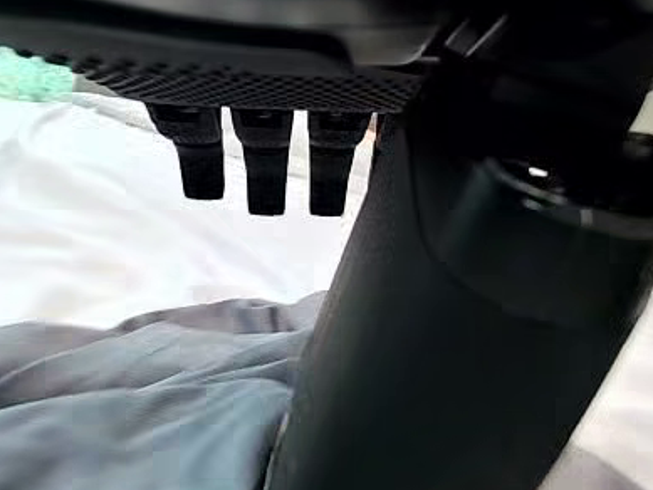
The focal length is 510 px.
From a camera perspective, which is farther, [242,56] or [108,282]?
[108,282]

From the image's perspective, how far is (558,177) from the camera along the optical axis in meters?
0.07

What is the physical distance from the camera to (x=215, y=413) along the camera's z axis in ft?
0.66

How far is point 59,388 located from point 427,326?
0.21 metres

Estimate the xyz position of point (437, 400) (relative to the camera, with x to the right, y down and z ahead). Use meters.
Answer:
(0.014, 0.020, 0.069)

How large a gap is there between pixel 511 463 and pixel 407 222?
36mm

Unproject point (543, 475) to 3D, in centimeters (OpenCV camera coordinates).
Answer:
(2.9, 3.1, 7.2)

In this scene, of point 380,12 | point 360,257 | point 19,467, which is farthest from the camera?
point 19,467

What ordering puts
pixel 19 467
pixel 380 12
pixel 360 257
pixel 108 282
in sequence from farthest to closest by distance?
pixel 108 282 > pixel 19 467 > pixel 360 257 > pixel 380 12

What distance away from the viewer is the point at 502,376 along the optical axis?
2.56 inches

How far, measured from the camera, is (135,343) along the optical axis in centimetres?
25.5

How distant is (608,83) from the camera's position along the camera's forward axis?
6.1 centimetres

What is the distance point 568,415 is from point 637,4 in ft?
0.16

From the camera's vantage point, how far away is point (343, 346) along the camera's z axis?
0.252ft

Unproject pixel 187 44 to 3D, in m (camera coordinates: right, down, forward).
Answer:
(-0.017, -0.024, 0.059)

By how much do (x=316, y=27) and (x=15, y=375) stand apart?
0.23m

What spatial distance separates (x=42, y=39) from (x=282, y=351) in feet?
0.68

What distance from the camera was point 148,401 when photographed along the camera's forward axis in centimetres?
20.9

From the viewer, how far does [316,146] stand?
0.470ft

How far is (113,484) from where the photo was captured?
0.17 meters

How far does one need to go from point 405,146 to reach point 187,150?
8.2 centimetres

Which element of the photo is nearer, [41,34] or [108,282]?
[41,34]

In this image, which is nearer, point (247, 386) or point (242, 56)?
point (242, 56)
